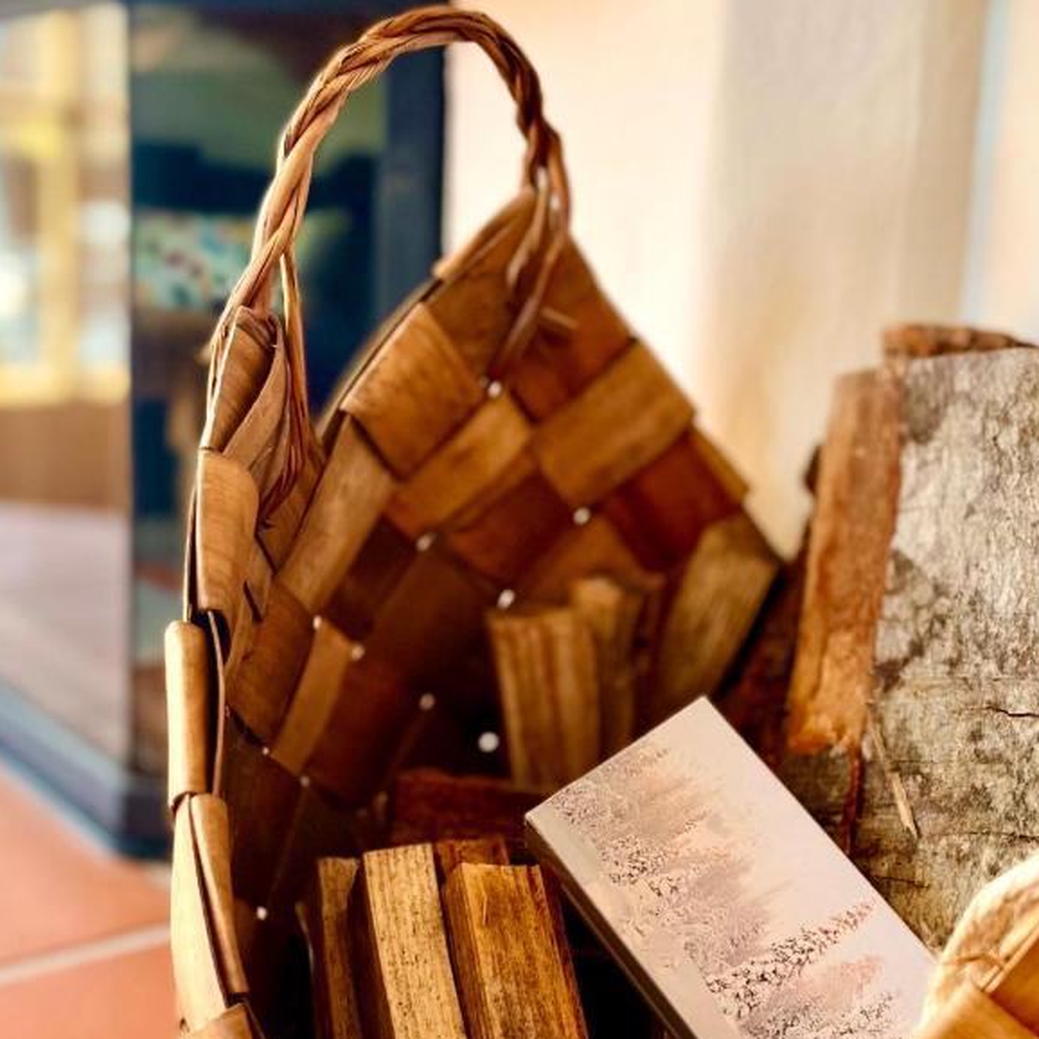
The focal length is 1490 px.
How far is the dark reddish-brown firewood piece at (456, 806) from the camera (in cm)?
62.4
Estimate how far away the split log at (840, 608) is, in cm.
59.5
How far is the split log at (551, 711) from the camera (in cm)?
65.9
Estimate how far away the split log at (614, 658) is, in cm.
67.3
